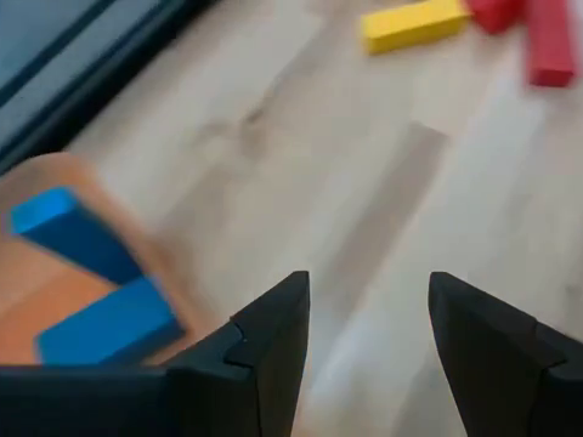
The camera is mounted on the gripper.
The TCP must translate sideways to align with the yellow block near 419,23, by 0.05 meters right.
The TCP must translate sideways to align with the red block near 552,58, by 0.13 meters right.
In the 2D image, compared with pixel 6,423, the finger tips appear higher.
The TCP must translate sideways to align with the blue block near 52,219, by 0.13 meters left.
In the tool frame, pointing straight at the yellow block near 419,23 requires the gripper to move up.
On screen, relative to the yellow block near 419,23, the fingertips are lower.
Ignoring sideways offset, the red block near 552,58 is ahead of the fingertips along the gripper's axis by 0.19 meters.
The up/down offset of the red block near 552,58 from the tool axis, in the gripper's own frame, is 0.07 meters up.
